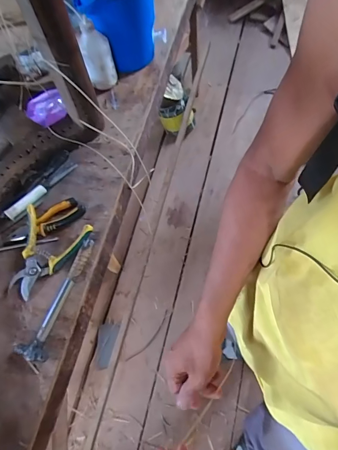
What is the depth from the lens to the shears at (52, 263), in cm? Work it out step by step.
Opposite edges: (76, 201), (8, 289)
True size parallel to the image plane ~ 22.3 cm
Size in the image = sqrt((76 - 8)**2 + (289 - 201)**2) = 111 px
Focal length ~ 330 px
Depth = focal length * true size / size in the image = 330 * 22.3 / 111 = 66.3 cm
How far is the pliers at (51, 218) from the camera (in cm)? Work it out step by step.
Opposite edges: (11, 242), (80, 204)
True size parallel to the image plane ~ 16.7 cm
Size in the image = sqrt((80 - 11)**2 + (242 - 204)**2) = 79 px
Depth = focal length * true size / size in the image = 330 * 16.7 / 79 = 69.8 cm
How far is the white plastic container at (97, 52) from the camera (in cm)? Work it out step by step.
Opposite edges: (83, 15), (107, 90)
True size parallel to the image plane ~ 19.1 cm
Size in the image = sqrt((107 - 83)**2 + (90 - 15)**2) = 79 px
Depth = focal length * true size / size in the image = 330 * 19.1 / 79 = 79.8 cm
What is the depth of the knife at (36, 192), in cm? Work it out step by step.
Opposite edges: (7, 218), (77, 164)
True size parallel to the image plane ~ 19.6 cm
Size in the image = sqrt((77 - 7)**2 + (218 - 164)**2) = 88 px
Depth = focal length * true size / size in the image = 330 * 19.6 / 88 = 73.5 cm
